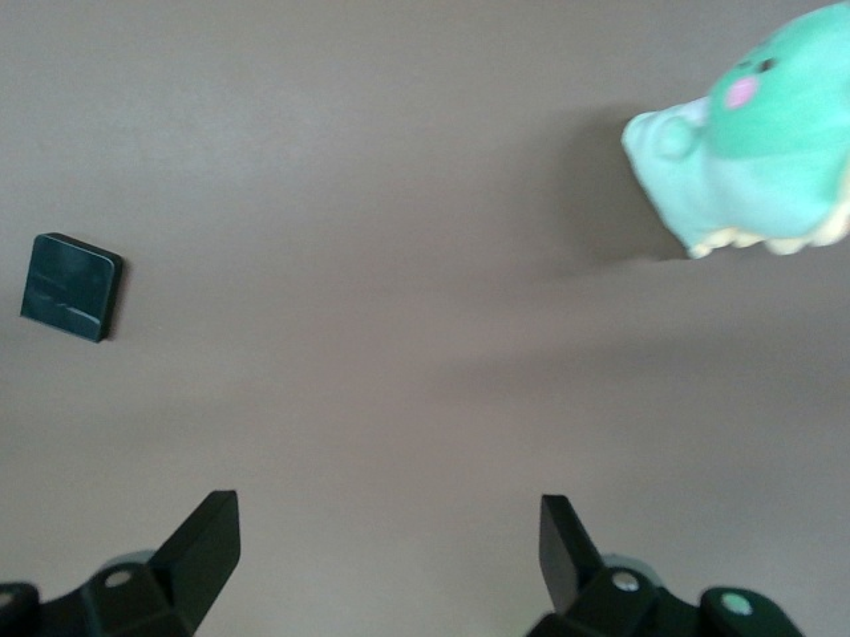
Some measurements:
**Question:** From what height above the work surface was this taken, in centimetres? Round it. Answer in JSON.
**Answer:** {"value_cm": 47}

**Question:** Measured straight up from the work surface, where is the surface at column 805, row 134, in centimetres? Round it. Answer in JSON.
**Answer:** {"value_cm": 17}

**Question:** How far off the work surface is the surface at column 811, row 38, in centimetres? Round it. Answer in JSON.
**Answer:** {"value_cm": 16}

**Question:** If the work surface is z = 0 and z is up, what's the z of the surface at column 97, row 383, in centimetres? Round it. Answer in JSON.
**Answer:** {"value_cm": 0}

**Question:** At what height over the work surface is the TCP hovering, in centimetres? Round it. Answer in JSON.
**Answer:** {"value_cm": 33}

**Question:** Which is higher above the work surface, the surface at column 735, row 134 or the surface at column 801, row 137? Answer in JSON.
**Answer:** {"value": "surface at column 801, row 137"}

